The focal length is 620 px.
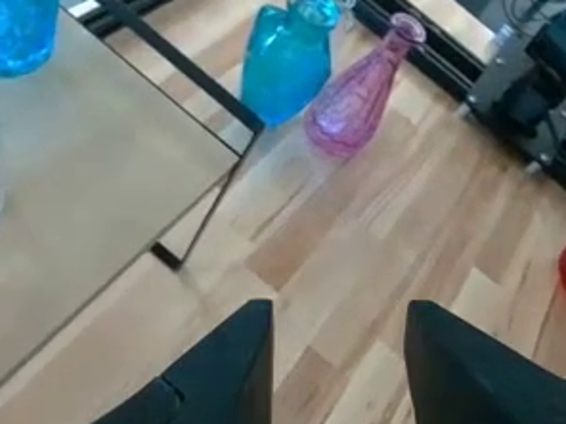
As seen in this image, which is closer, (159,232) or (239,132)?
(159,232)

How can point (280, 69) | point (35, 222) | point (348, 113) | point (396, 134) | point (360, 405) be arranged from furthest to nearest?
point (396, 134) → point (348, 113) → point (280, 69) → point (360, 405) → point (35, 222)

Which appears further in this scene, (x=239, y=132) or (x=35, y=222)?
(x=239, y=132)

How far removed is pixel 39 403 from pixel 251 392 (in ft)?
1.211

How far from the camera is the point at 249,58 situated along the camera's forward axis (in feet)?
1.822

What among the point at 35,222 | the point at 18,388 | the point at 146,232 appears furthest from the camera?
the point at 18,388

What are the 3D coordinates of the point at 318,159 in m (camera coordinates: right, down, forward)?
(0.035, -0.051, 0.606)

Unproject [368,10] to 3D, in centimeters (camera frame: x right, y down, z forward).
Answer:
(10.4, -24.5, 75.5)

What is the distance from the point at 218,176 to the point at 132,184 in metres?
0.051

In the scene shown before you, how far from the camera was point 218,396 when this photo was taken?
0.069m

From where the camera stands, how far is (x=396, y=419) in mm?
487

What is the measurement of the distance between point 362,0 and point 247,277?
0.425 meters

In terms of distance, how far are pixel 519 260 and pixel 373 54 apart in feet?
0.880

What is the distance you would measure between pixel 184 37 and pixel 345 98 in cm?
17.6

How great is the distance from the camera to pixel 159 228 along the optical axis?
32.8cm

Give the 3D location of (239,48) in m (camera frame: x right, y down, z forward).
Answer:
(-0.044, -0.170, 0.647)

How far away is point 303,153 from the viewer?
0.603 m

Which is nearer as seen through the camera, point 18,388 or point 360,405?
point 18,388

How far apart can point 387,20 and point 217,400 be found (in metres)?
0.747

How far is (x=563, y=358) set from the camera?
1.944ft

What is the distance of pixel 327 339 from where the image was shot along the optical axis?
0.503 meters

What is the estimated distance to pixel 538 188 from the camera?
71.9 cm

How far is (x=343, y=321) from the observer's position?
1.696ft
